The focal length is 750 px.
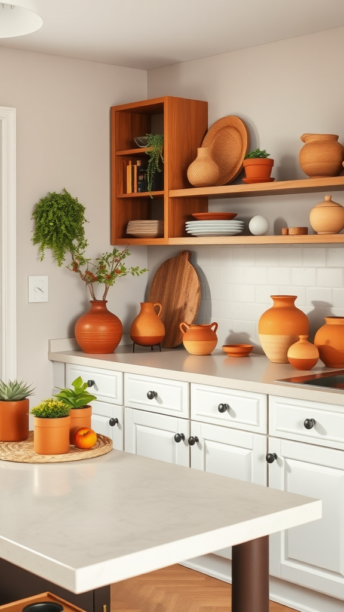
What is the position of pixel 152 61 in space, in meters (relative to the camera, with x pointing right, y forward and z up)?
(-0.11, 4.41, 1.43)

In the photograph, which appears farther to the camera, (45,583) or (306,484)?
(306,484)

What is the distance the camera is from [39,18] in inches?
70.9

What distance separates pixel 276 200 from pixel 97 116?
1.23 m

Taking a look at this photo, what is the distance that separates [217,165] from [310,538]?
1.97 metres

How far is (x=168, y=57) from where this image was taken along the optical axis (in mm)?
4297

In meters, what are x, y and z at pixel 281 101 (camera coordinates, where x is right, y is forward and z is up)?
(0.57, 3.88, 1.05)

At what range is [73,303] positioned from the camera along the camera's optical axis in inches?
172

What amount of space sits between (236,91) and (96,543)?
126 inches

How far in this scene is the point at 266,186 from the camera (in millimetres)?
3645

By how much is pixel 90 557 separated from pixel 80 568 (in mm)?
52

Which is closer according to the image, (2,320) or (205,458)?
(205,458)

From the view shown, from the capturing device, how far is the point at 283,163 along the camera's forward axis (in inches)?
153

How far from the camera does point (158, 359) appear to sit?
12.9 ft

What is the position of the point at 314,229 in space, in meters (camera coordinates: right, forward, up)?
(0.67, 3.54, 0.36)

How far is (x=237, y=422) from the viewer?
10.8ft

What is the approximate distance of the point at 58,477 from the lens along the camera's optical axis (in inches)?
72.6

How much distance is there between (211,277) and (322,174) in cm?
107

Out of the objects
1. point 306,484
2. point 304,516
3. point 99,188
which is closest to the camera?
point 304,516

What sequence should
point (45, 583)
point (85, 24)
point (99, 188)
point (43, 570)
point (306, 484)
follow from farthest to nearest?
point (99, 188) > point (85, 24) > point (306, 484) > point (45, 583) > point (43, 570)

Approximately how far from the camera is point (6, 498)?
65.9 inches

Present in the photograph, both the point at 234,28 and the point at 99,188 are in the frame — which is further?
the point at 99,188

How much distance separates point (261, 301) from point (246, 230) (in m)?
0.40
